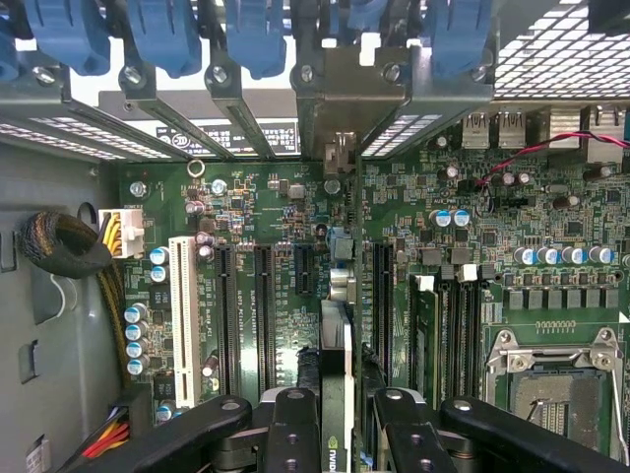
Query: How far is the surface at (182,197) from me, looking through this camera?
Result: 0.200 m
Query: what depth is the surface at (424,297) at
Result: 0.191 m
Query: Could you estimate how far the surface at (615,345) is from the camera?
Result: 0.210 m
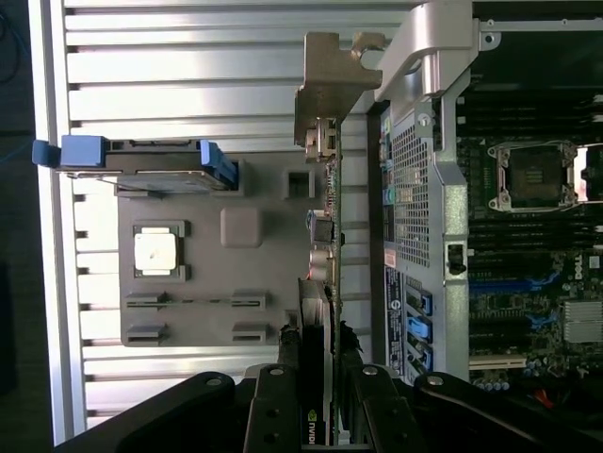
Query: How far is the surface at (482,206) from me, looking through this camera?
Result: 0.393 m
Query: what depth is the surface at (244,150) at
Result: 0.404 m
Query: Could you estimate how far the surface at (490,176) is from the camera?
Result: 0.392 m
